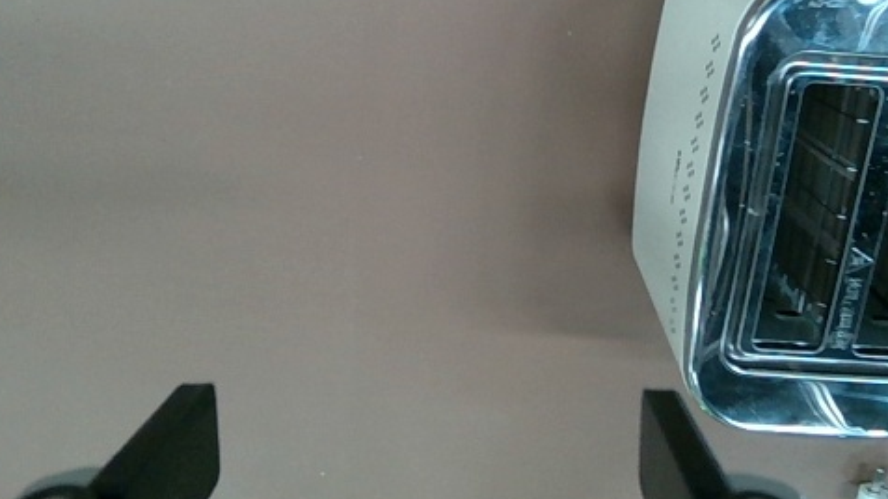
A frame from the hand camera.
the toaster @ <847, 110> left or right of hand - Right.
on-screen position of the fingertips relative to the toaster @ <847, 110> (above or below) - Below.
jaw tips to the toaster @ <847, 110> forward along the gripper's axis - 19.3 centimeters.
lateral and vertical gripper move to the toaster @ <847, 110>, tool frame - Right: 19.1 centimeters / up: 5.3 centimeters.
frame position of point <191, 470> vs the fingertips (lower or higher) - Lower.
